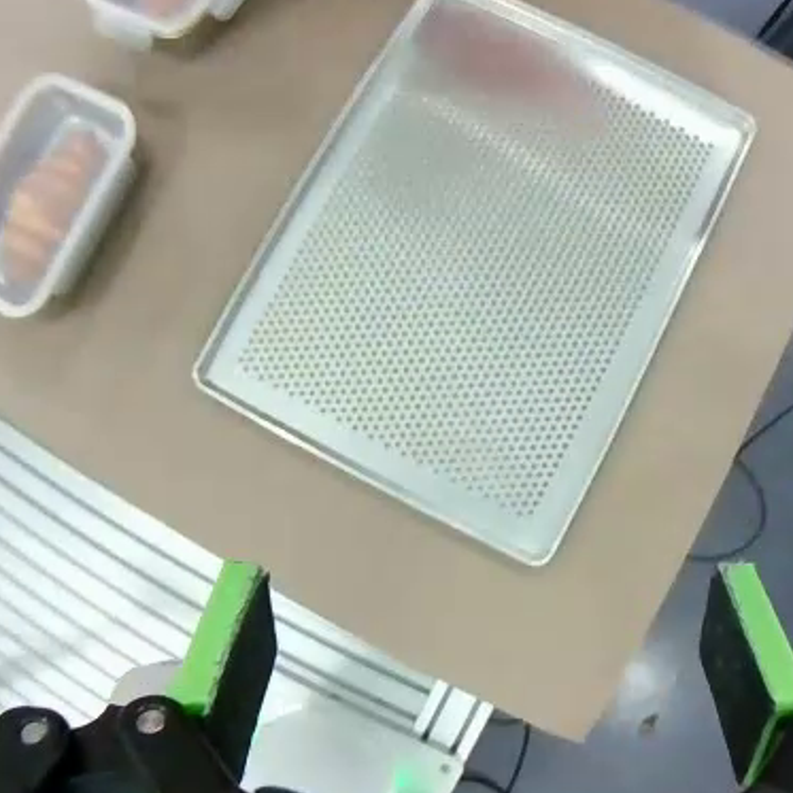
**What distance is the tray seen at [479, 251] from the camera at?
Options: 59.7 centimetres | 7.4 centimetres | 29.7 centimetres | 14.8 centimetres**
59.7 centimetres

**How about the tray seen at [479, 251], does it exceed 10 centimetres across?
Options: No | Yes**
Yes

